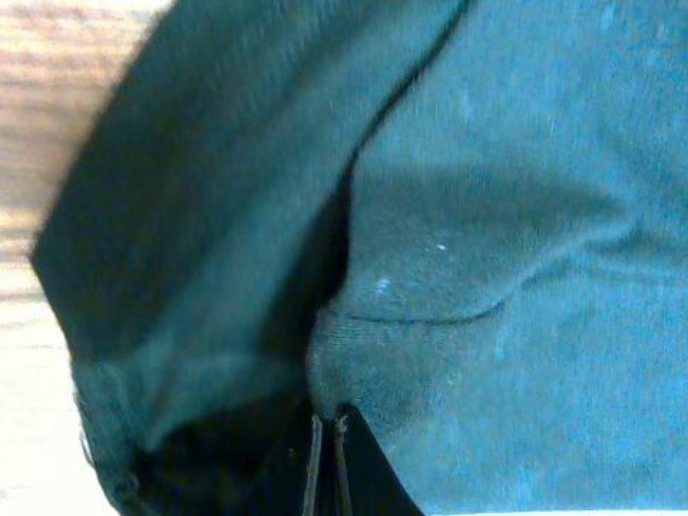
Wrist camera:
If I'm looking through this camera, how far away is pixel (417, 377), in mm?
124 mm
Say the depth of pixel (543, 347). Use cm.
13.1 cm
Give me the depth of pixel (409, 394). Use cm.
12.5 cm
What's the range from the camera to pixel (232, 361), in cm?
11.3 cm
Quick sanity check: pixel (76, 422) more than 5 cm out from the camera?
Yes
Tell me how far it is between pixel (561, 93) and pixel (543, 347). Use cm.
6.7 cm
